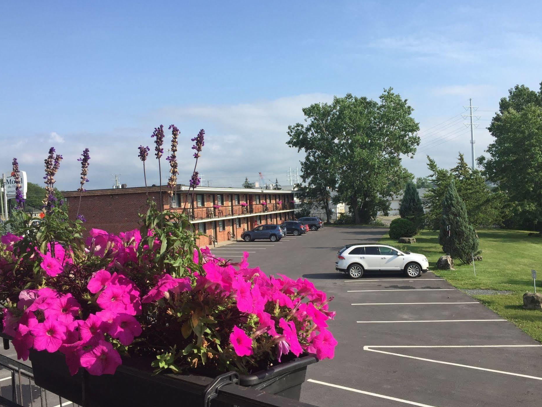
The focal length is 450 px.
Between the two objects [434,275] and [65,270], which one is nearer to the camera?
[65,270]

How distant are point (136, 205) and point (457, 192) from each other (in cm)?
2488

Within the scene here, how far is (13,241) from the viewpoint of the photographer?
7.80 ft

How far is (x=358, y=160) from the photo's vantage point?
5569cm

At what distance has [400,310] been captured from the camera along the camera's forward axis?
1573 cm

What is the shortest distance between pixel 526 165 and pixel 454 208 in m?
19.9

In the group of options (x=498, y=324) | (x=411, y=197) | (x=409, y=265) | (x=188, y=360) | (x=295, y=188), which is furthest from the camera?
(x=295, y=188)

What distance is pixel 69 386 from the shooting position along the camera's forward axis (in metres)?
2.02

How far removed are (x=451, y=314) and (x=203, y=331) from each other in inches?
607

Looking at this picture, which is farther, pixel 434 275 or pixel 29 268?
pixel 434 275

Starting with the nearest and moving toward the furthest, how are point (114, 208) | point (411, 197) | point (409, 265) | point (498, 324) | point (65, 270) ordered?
1. point (65, 270)
2. point (498, 324)
3. point (409, 265)
4. point (114, 208)
5. point (411, 197)

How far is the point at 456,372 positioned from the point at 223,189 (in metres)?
37.1

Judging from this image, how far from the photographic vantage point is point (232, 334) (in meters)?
1.45

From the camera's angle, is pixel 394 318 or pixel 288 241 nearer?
pixel 394 318

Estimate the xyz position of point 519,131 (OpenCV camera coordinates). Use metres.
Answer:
(23.09, -6.68, 41.53)

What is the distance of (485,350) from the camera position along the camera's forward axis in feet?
37.3

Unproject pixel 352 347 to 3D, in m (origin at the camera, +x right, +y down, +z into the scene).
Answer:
(2.17, 3.81, 11.77)

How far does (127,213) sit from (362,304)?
25.4 m

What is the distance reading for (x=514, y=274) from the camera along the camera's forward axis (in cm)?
2232

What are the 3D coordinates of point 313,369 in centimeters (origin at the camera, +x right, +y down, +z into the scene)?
(97, 381, 1021)

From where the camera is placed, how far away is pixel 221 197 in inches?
1844

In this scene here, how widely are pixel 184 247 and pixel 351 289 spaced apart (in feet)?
61.2

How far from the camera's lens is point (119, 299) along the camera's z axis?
5.32ft
